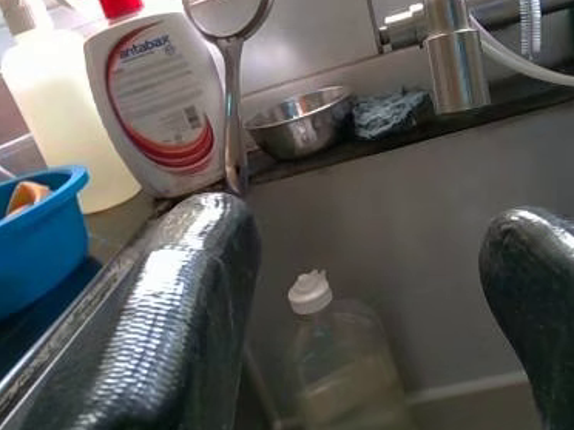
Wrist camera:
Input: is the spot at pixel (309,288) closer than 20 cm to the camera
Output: nope
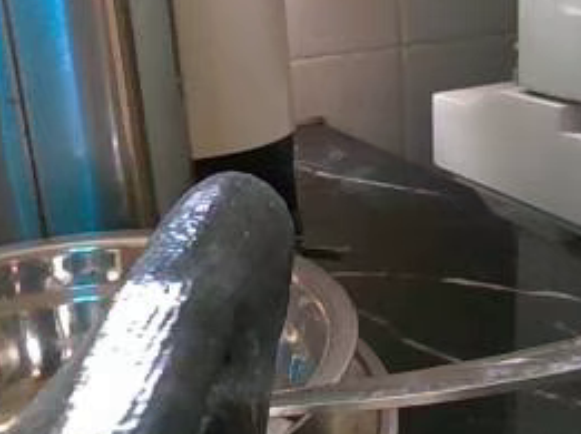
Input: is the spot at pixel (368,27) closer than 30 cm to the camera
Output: nope
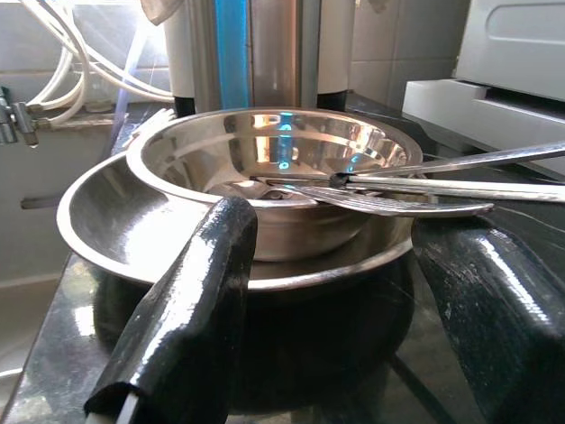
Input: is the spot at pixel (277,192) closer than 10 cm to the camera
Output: nope
